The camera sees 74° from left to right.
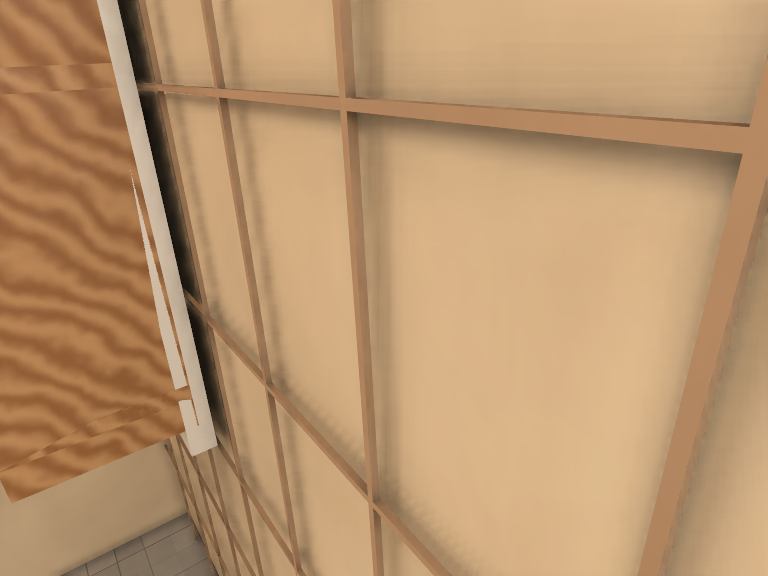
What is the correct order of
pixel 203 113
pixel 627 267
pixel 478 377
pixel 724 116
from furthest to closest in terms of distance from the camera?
pixel 203 113
pixel 478 377
pixel 627 267
pixel 724 116

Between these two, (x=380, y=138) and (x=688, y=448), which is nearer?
(x=688, y=448)

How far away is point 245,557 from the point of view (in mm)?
934

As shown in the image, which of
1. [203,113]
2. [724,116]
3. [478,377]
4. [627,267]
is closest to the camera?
[724,116]

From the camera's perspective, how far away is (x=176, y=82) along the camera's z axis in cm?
52.4

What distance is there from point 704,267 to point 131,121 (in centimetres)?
61.8

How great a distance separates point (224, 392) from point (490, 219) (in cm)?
56.0

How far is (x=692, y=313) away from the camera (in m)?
0.159

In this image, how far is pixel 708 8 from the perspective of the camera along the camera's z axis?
13.3 centimetres

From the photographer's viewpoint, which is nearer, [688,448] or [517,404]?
[688,448]

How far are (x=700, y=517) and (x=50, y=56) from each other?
66.1 cm

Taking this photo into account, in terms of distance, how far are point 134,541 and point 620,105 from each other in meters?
1.942

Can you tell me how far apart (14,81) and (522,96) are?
0.560 m

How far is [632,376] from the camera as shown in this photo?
7.18 inches

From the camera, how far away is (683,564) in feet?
0.613

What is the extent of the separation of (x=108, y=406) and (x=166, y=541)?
3.978 feet

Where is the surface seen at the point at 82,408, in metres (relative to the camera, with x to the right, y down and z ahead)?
(-0.393, 0.157, 0.664)

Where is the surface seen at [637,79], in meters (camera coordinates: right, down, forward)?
(0.076, -0.063, 0.153)

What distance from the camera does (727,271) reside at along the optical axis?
130 millimetres

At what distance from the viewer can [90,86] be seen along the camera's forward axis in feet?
1.833

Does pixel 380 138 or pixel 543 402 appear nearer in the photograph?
pixel 543 402

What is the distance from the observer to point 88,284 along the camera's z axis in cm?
62.1

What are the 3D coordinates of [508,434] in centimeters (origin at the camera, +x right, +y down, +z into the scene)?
(6.1, 7.1, 24.7)
